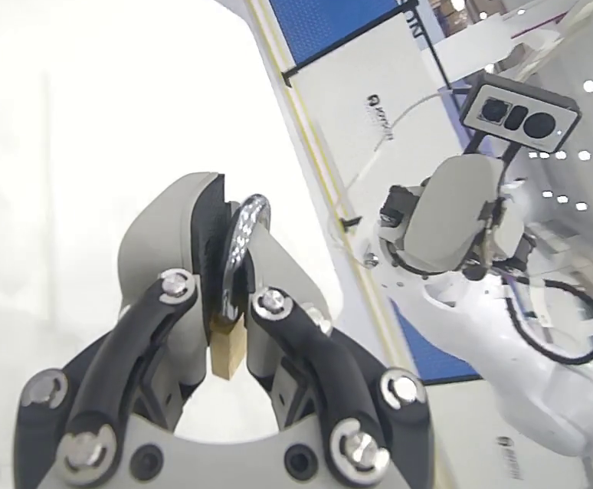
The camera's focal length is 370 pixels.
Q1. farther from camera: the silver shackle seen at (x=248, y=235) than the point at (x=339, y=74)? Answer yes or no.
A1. No

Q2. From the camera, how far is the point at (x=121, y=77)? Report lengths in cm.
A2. 31.4 cm

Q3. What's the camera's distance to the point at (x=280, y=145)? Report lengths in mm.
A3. 654 mm

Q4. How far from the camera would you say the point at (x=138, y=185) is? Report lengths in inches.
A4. 11.9 in

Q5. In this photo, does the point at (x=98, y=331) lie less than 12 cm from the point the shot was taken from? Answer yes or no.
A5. No

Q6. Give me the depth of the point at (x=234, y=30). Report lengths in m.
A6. 0.610 m

